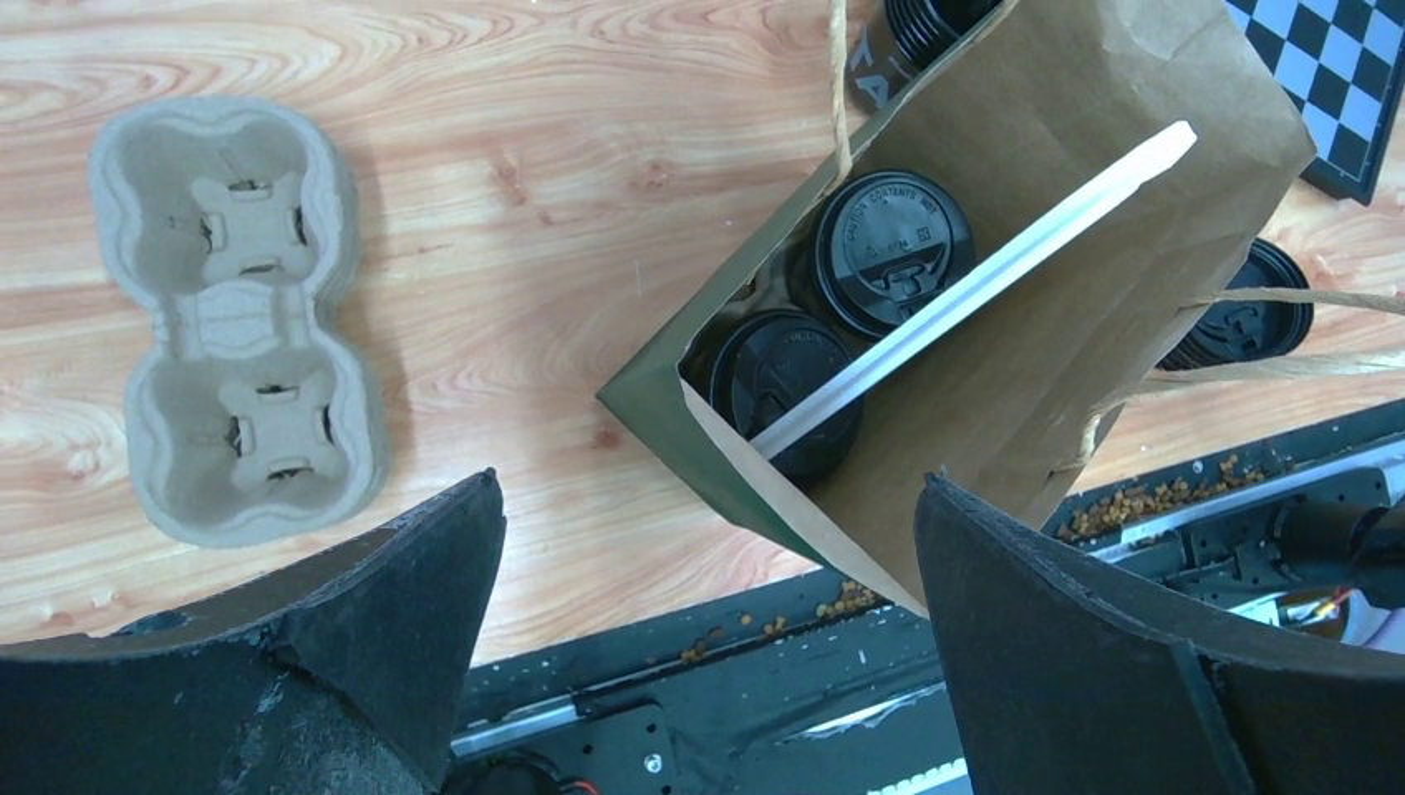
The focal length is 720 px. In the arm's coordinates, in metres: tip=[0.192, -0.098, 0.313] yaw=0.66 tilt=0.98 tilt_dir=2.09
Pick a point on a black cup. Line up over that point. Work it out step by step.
Black cup: pixel (890, 252)
Spot straight below the gripper: (607, 466)
Offset right in the picture ≈ 0.132 m
Offset up in the picture ≈ 0.113 m
Picture right, in the arm's axes = (cos(yaw), sin(yaw)) = (cos(0.66), sin(0.66)) = (0.790, 0.613)
Picture up, in the arm's axes = (-sin(yaw), cos(yaw)) = (-0.613, 0.790)
Move = offset right × picture right + offset up × picture up = 0.132 × (0.790, 0.613) + 0.113 × (-0.613, 0.790) = (0.035, 0.170) m
Target = tip + move = (0.192, -0.098) + (0.035, 0.170) = (0.227, 0.072) m
Length of the move = √(0.035² + 0.170²) = 0.174 m
Lined up before the move (within 0.02 m)? 0.174 ≥ 0.02, so no
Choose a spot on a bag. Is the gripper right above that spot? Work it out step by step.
Bag: pixel (1071, 75)
Spot straight below the gripper: (607, 466)
Offset right in the picture ≈ 0.162 m
Offset up in the picture ≈ 0.159 m
Picture right, in the arm's axes = (cos(yaw), sin(yaw)) = (cos(0.66), sin(0.66)) = (0.790, 0.613)
Picture up, in the arm's axes = (-sin(yaw), cos(yaw)) = (-0.613, 0.790)
Move = offset right × picture right + offset up × picture up = 0.162 × (0.790, 0.613) + 0.159 × (-0.613, 0.790) = (0.031, 0.225) m
Target = tip + move = (0.192, -0.098) + (0.031, 0.225) = (0.223, 0.127) m
Length of the move = √(0.031² + 0.225²) = 0.227 m
Lined up (within 0.02 m)? 0.227 ≥ 0.02, so no
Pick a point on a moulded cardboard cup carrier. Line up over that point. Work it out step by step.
Moulded cardboard cup carrier: pixel (221, 181)
Spot straight below the gripper: (607, 466)
Offset right in the picture ≈ -0.208 m
Offset up in the picture ≈ 0.148 m
Picture right, in the arm's axes = (cos(yaw), sin(yaw)) = (cos(0.66), sin(0.66)) = (0.790, 0.613)
Picture up, in the arm's axes = (-sin(yaw), cos(yaw)) = (-0.613, 0.790)
Move = offset right × picture right + offset up × picture up = -0.208 × (0.790, 0.613) + 0.148 × (-0.613, 0.790) = (-0.255, -0.011) m
Target = tip + move = (0.192, -0.098) + (-0.255, -0.011) = (-0.063, -0.109) m
Length of the move = √((-0.255)² + (-0.011)²) = 0.255 m
Lined up before the move (within 0.02 m)? 0.255 ≥ 0.02, so no
